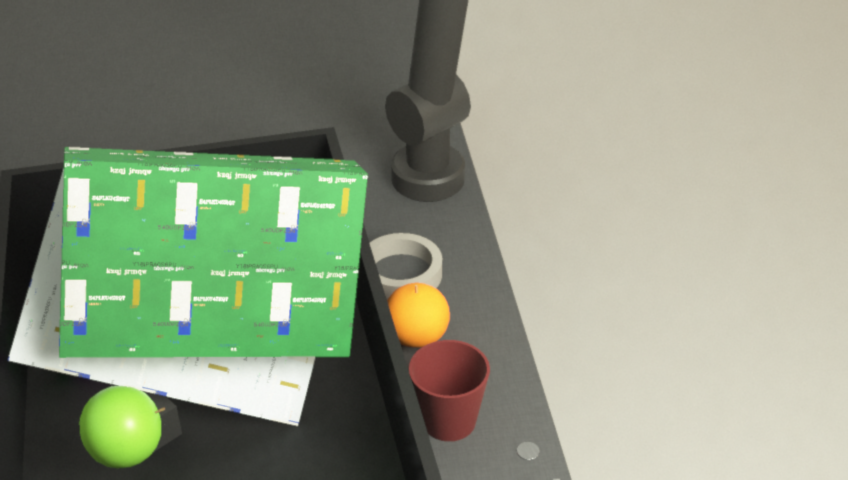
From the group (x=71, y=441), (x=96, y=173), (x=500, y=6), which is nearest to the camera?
(x=96, y=173)

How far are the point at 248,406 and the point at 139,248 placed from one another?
22.1 centimetres

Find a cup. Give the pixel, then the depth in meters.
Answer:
[449,378], 1.230 meters

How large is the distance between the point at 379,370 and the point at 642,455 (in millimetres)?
980

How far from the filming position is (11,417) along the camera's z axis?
1.157 m

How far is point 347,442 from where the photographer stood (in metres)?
1.200

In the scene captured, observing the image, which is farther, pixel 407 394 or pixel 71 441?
pixel 71 441

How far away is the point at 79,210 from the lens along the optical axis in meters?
1.053

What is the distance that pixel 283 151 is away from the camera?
1435 millimetres

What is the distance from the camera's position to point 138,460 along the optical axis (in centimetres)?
111.0

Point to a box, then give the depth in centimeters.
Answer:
(208, 254), 109.9 centimeters

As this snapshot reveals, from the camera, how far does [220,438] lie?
120.5 cm

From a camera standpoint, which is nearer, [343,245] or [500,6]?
[343,245]

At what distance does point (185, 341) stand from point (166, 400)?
0.343ft

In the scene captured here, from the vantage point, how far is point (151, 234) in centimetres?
107.8

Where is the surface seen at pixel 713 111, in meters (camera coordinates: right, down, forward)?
(0.737, -0.327, 2.953)

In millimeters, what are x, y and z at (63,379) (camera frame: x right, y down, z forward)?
(-396, 153, 1272)

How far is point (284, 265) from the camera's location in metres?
1.124

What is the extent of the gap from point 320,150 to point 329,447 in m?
0.412
